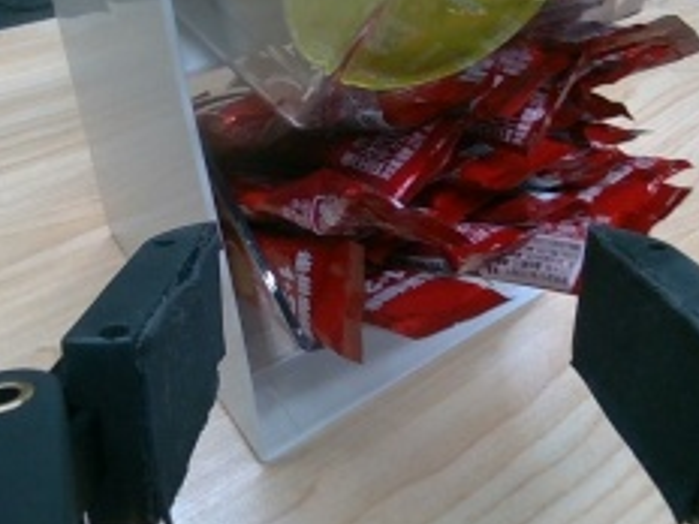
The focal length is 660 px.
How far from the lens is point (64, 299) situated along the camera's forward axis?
0.823 ft

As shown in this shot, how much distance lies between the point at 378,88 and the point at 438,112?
1.6 cm

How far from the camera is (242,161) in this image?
0.510ft

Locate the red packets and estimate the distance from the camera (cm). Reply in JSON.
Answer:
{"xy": [453, 209], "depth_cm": 16.2}

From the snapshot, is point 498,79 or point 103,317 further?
point 498,79

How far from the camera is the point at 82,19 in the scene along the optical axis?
179 millimetres

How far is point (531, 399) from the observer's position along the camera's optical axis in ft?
0.79

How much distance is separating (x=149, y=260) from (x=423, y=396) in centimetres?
16.4

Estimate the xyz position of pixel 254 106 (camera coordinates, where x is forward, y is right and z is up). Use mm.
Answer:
(142, -21, 34)

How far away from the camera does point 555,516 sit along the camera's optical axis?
8.38 inches

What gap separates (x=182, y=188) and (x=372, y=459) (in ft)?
0.37

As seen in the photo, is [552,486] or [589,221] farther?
[552,486]

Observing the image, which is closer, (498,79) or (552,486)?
(498,79)

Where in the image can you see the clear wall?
(137, 100)

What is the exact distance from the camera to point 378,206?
0.443 ft

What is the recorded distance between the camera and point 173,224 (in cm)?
18.7

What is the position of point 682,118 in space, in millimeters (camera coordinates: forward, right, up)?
(379, 194, 83)

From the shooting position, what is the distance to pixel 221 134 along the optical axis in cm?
15.0

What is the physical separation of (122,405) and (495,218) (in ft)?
0.38
